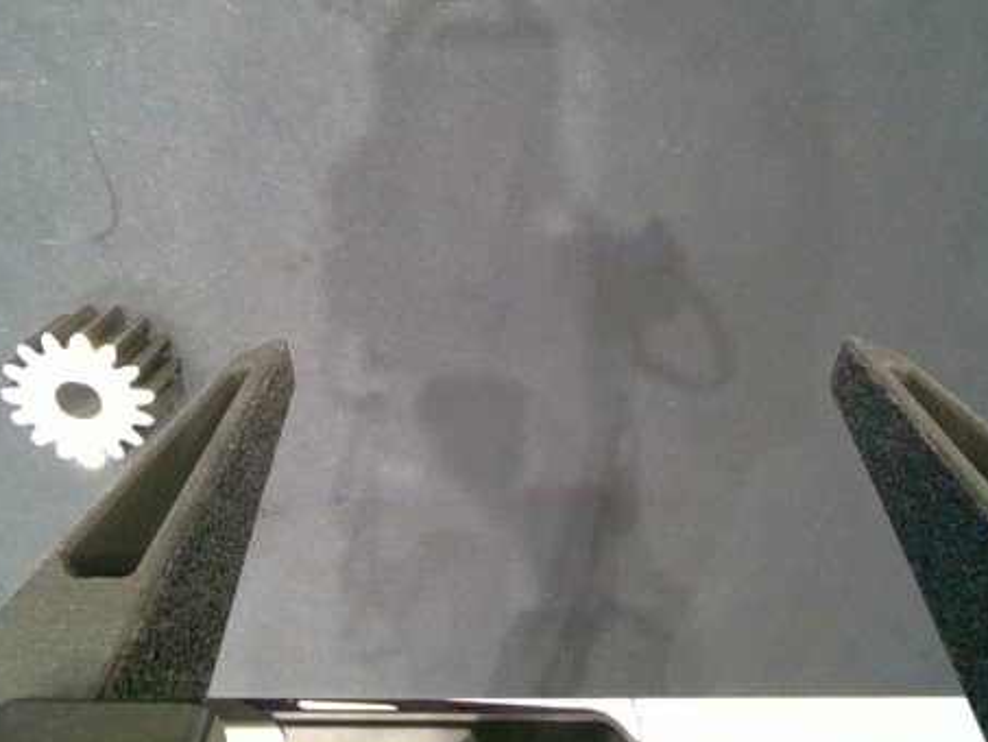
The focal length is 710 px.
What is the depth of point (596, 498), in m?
0.311
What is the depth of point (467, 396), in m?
0.285
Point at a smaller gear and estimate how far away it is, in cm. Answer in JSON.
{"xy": [92, 369], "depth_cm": 23.8}
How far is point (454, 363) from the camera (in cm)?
27.8
